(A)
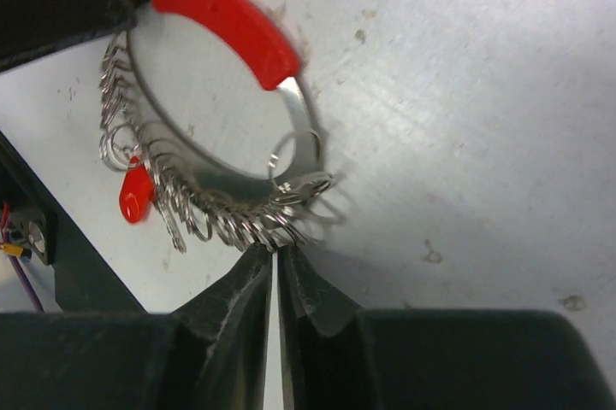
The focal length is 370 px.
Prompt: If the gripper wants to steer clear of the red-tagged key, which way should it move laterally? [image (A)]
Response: right

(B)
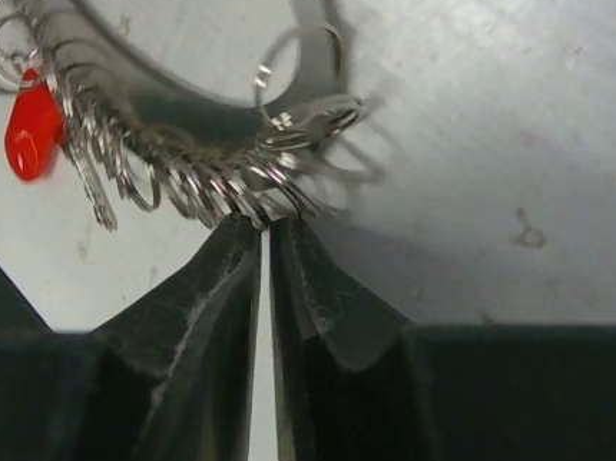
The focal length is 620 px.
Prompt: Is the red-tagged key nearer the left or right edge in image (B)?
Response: left

